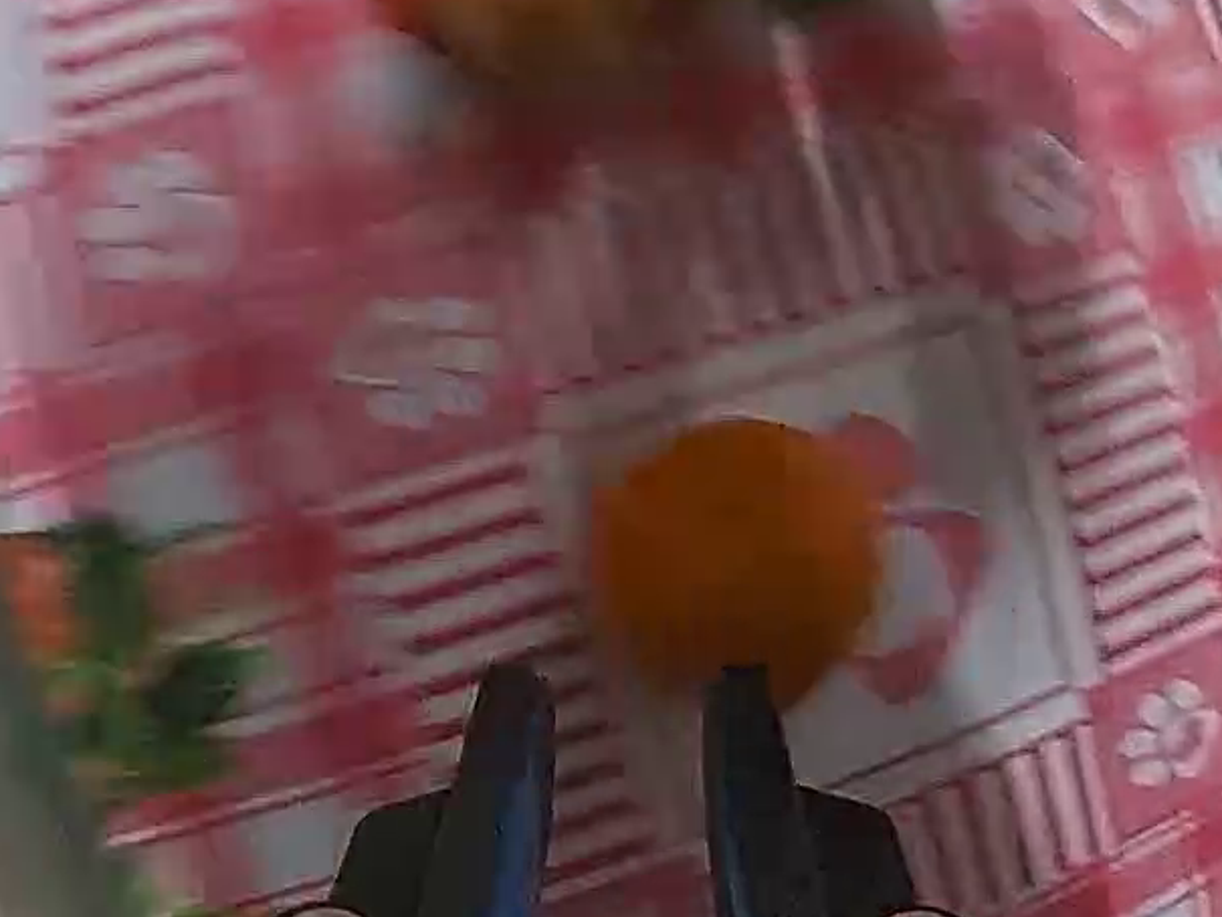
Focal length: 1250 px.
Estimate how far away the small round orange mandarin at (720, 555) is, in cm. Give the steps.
True size ≈ 3.9 cm
Edge pixels: (590, 535), (882, 582)
Size in pixels = √((882 - 590)² + (582 - 535)²) = 296 px
Distance = focal length · true size / size in pixels = 1250 · 3.9 / 296 = 16.5 cm
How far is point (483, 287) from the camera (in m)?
0.155
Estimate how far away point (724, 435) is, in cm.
15.9
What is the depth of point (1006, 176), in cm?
17.0
